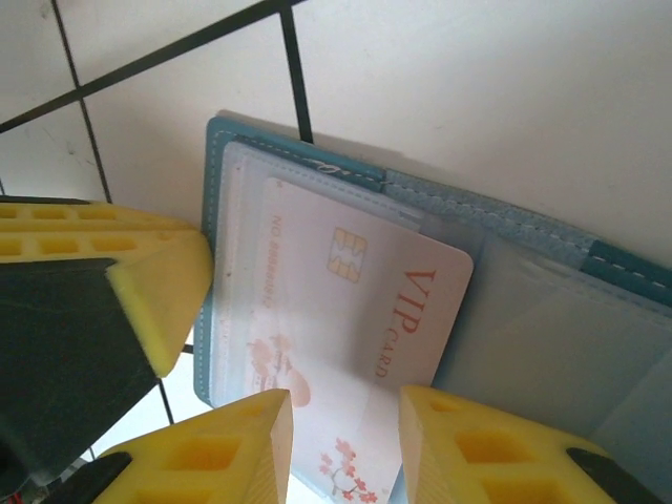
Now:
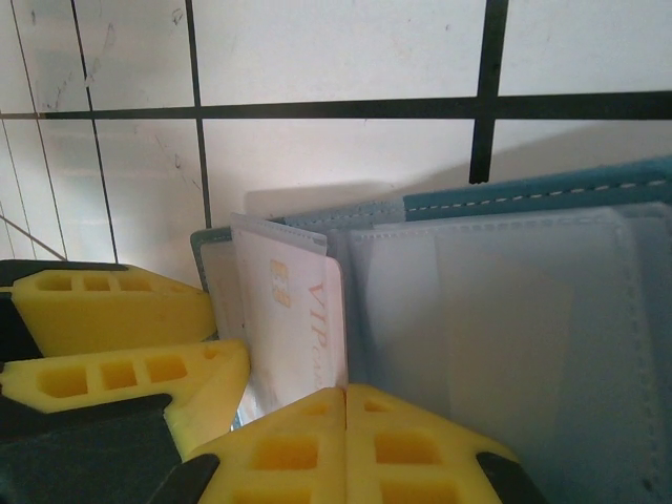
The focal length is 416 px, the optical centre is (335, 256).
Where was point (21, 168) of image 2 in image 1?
out of view
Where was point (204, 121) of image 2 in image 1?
[86, 99]
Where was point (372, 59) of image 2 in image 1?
out of view
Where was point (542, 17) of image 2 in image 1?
out of view
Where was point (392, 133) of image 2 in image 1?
[228, 47]
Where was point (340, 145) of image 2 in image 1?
[194, 73]
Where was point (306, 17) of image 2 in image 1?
out of view
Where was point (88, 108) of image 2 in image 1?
out of view
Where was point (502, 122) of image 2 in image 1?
[296, 5]
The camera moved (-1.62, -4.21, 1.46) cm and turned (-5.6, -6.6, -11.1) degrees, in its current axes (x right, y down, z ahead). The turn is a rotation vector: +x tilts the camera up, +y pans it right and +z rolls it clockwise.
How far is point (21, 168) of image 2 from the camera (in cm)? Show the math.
Match in image 1: out of view, so can't triangulate
Depth by eye ~ 32.5 cm
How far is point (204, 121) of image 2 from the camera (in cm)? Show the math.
Match in image 1: (86, 99)
Lens distortion: small
Corrected for the turn = (86, 99) rotated by (5.6, 6.6, 11.1) degrees = (175, 20)
Parallax in y = 20 - 121 = -101 px
Pixels from centre = 20 - 256 = -236 px
Depth = (focal length * move down - pixels from centre * move ahead) / parallax = (416 * (-4.21) - (-236) * 1.46) / (-101) = (-1751.36 - (-344.56)) / (-101) = -1406.8 / (-101) = 13.9 cm
